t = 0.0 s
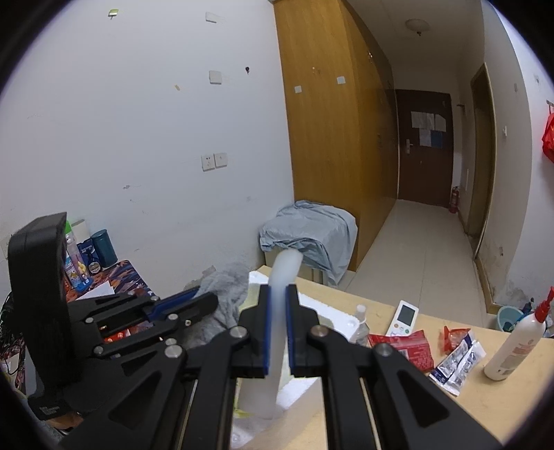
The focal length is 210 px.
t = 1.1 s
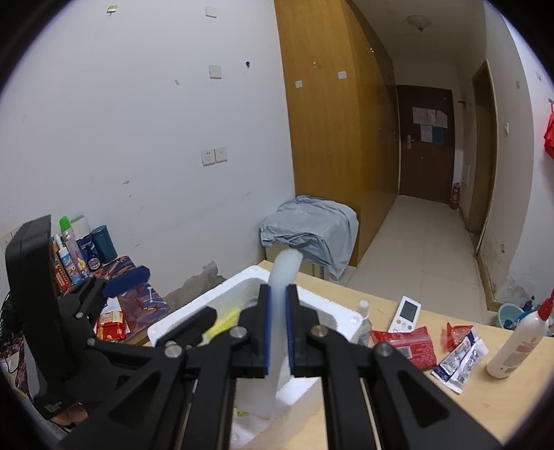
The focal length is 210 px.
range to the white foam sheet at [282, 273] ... 0.4 ft.
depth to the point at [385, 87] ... 6.0 ft.
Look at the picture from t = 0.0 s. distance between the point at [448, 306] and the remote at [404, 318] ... 4.4 ft.
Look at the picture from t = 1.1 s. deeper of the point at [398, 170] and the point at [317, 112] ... The point at [398, 170].
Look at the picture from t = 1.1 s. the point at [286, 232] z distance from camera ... 4.5 ft.
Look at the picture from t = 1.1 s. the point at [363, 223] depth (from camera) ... 5.4 ft.
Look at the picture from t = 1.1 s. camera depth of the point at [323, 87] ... 4.0 ft.
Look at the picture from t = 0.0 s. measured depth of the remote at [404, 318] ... 1.1 ft.
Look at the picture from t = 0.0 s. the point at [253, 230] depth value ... 4.9 ft.
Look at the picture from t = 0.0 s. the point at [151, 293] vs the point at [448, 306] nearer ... The point at [151, 293].
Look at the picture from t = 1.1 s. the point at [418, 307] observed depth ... 1.1 ft.
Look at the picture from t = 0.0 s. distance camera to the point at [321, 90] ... 4.1 ft.
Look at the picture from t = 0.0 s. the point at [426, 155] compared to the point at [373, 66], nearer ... The point at [373, 66].
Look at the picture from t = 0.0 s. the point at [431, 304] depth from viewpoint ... 4.0 ft.
